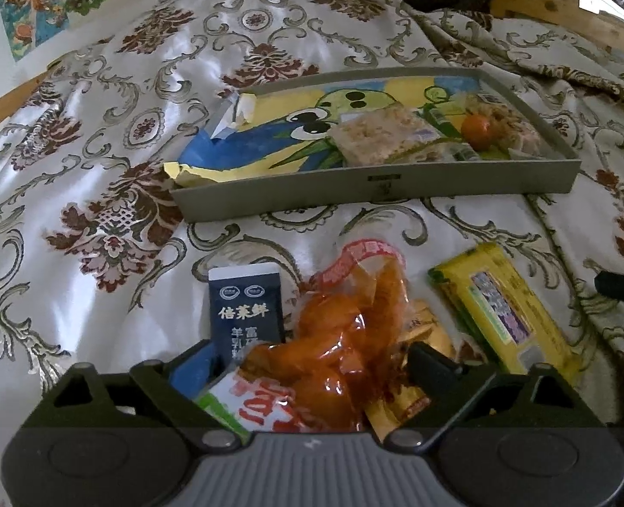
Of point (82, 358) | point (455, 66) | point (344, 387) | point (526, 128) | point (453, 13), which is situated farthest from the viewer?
point (453, 13)

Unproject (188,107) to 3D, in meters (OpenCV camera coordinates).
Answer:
(-0.174, -0.208, 0.395)

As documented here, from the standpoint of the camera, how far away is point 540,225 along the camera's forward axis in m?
0.205

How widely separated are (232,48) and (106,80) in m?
0.226

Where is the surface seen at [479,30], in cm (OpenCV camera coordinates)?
(29.8, -40.4, 41.2)

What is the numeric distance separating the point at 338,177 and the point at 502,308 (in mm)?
140

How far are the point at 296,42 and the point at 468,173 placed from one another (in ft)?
1.371

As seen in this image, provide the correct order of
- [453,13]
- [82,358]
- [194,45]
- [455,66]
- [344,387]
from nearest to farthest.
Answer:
1. [344,387]
2. [82,358]
3. [455,66]
4. [194,45]
5. [453,13]

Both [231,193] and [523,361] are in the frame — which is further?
[231,193]

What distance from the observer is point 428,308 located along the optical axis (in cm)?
17.9

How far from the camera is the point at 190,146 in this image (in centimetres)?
28.6

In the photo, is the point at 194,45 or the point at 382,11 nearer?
the point at 194,45

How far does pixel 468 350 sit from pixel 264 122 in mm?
344

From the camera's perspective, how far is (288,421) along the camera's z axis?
116mm

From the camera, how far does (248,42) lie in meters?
0.456

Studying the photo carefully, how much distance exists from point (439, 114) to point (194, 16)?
500mm

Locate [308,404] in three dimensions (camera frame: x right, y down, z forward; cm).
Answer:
(-0.1, 6.2, 12.1)

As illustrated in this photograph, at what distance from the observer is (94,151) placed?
1.130ft

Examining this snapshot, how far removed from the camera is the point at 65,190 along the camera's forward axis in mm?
267

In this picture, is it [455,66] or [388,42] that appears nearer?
[455,66]

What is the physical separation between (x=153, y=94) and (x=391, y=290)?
1.462 ft

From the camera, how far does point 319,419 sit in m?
0.119

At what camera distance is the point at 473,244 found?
0.203 m
